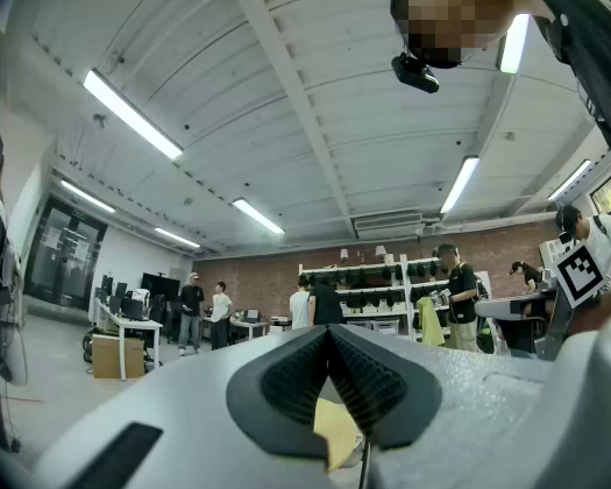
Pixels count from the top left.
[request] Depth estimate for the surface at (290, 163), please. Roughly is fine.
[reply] 219 cm
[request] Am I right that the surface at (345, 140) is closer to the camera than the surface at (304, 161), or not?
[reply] yes
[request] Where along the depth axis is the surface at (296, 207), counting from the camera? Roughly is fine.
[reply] 325 cm
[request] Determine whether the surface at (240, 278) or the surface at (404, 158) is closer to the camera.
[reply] the surface at (404, 158)
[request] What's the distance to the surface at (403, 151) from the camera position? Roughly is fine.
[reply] 183 cm
